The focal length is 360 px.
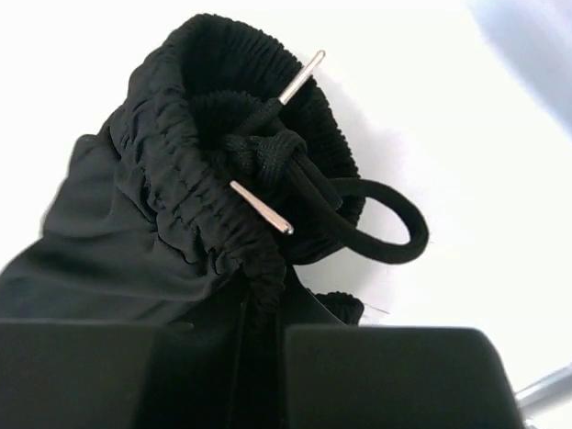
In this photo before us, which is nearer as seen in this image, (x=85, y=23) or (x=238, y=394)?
(x=238, y=394)

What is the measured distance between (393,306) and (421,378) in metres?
0.204

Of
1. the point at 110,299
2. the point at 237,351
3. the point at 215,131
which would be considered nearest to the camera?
the point at 237,351

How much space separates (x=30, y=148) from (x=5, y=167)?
22mm

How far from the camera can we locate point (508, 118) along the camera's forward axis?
16.7cm

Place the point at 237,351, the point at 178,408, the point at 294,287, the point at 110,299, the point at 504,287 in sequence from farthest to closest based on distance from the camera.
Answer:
the point at 504,287 → the point at 110,299 → the point at 294,287 → the point at 237,351 → the point at 178,408

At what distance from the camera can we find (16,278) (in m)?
0.193

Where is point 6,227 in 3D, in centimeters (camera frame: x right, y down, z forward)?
(-16.8, 0.8, 21.3)

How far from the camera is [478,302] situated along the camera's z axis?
0.710 feet

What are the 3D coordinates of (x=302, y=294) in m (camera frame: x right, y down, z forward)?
(0.005, 0.022, 0.099)

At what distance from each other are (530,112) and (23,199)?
268 mm

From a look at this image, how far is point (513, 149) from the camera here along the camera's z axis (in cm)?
17.3

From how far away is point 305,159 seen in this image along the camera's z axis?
12.3 centimetres

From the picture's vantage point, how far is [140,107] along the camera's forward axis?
120 millimetres

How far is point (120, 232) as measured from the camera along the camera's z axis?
6.09 inches

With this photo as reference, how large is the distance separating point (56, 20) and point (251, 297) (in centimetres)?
15.5

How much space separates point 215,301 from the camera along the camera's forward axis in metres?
0.092

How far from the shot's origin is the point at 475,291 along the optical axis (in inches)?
8.37

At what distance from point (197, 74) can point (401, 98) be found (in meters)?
0.092

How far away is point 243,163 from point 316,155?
3.7 centimetres

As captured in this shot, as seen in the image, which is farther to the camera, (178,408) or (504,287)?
(504,287)

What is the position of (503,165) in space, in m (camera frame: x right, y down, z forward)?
(0.107, -0.024, 0.177)

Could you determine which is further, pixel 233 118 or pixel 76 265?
pixel 76 265
